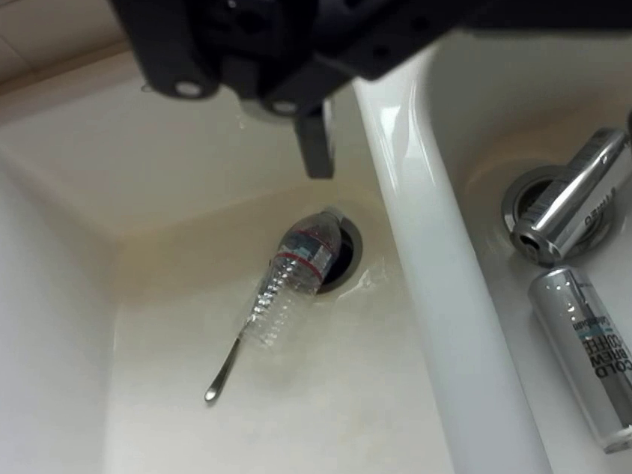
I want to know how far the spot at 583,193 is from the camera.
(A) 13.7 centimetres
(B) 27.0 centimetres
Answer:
(B)
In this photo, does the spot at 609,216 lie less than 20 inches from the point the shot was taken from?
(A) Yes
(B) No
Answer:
(A)
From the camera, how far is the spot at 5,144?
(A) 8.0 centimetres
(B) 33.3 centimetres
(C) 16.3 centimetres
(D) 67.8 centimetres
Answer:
(B)
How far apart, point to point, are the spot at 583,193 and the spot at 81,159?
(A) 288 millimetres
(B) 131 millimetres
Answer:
(A)
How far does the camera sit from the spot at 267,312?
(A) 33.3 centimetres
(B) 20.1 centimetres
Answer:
(A)
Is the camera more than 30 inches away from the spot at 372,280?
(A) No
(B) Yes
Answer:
(A)
